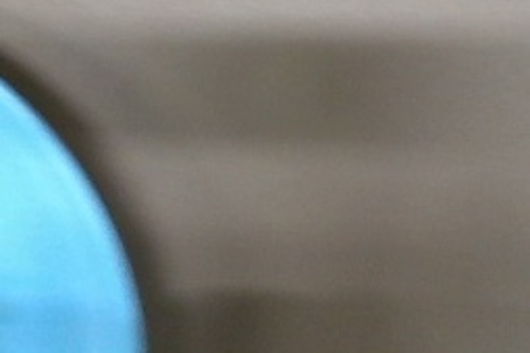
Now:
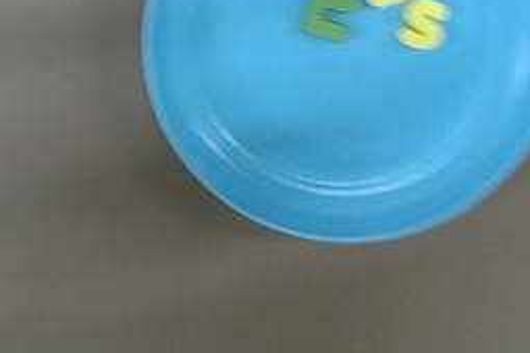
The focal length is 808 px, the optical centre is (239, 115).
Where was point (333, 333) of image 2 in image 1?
out of view
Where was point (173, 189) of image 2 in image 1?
out of view
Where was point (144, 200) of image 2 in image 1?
out of view
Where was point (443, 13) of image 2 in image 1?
out of view
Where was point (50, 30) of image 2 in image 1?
out of view
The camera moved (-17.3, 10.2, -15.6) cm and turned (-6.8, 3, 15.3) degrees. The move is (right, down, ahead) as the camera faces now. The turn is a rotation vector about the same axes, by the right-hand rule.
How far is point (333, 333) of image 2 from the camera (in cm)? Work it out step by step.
In image 1: out of view, so can't triangulate
Estimated depth ≈ 44.1 cm
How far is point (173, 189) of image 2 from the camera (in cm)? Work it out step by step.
In image 1: out of view, so can't triangulate
Estimated depth ≈ 41.5 cm
